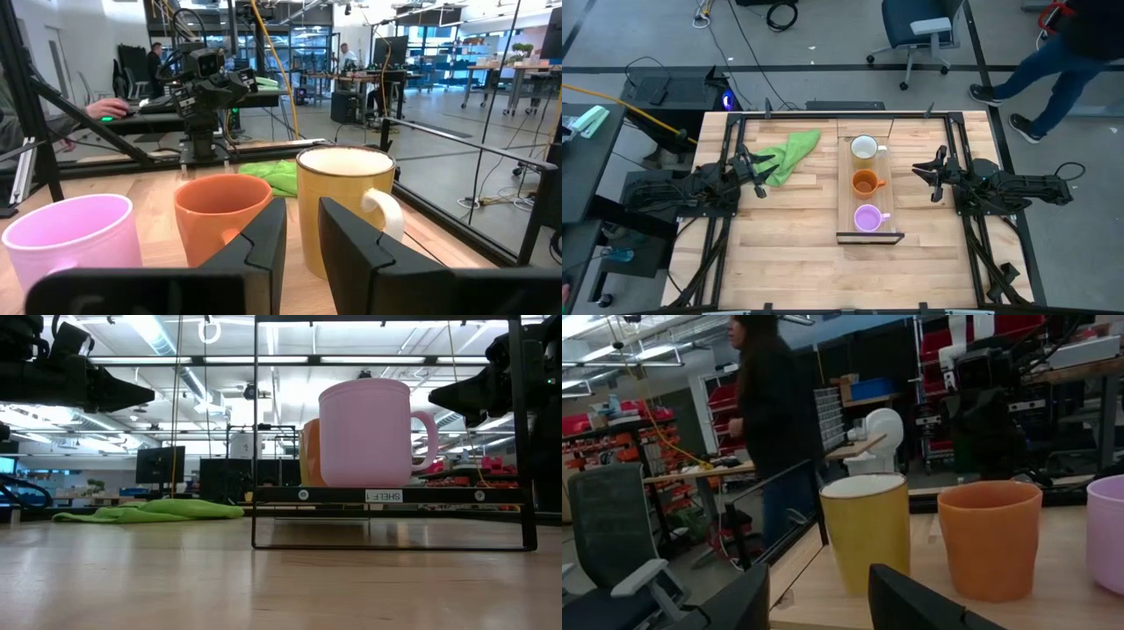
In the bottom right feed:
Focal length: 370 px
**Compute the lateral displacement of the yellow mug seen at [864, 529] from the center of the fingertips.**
59 mm right

